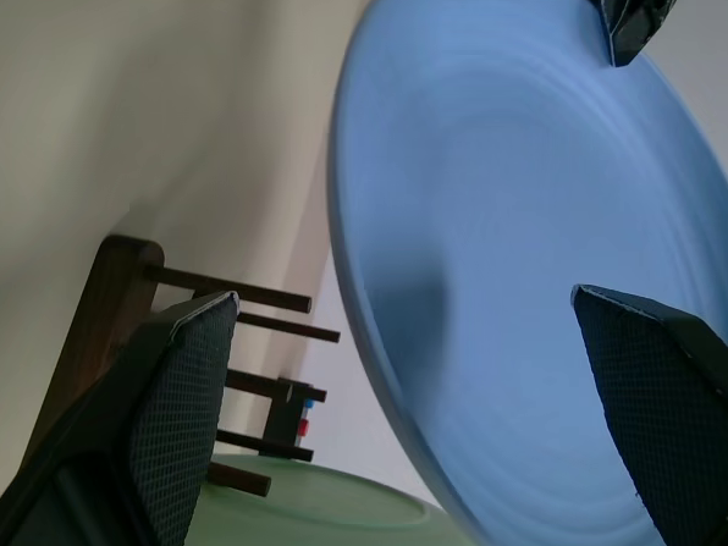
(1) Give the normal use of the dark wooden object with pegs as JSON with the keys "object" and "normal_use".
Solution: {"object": "wooden dish rack", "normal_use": "holding dishes upright to dry or store them"}
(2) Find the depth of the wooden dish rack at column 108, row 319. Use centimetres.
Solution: 21.7
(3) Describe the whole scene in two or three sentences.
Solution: A large blue plate fills much of the right side of the view, with black gripper fingers showing at the left and right edges. To the left is a dark wooden rack with pegs, and a pale green round dish-like object is at the bottom. The background is a plain, pale surface with soft shadows.
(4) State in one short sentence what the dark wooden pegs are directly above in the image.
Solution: The dark wooden pegs are just above the pale green round object.
